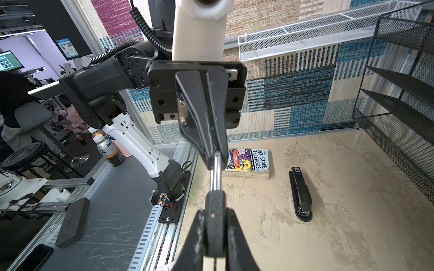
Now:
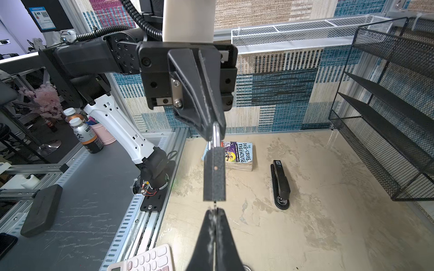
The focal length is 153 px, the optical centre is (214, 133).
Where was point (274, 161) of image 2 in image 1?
[293, 168]
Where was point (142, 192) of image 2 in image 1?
[160, 203]
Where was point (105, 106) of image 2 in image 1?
[122, 124]
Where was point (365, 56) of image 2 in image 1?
[391, 46]
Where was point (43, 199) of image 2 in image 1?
[74, 212]
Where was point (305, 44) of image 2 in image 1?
[319, 41]
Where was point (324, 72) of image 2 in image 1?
[343, 68]
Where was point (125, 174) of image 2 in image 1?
[144, 186]
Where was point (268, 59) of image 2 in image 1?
[279, 61]
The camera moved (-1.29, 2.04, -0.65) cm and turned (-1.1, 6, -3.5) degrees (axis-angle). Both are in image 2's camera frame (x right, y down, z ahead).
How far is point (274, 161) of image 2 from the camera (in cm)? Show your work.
Same point in image 1: (293, 168)
Lens distortion: small
Corrected for the turn = (293, 168) rotated by (1.1, -6, 3.5) degrees = (271, 167)
Shift in y = 167 - 161 = 6 px, too small to triangulate
Depth by eye ≈ 54.2 cm
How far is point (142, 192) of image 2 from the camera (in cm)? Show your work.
Same point in image 1: (160, 203)
Lens distortion: small
Corrected for the turn = (160, 203) rotated by (1.1, -6, 3.5) degrees = (137, 199)
Shift in y = 199 - 192 = 7 px, too small to triangulate
Depth by eye ≈ 53.5 cm
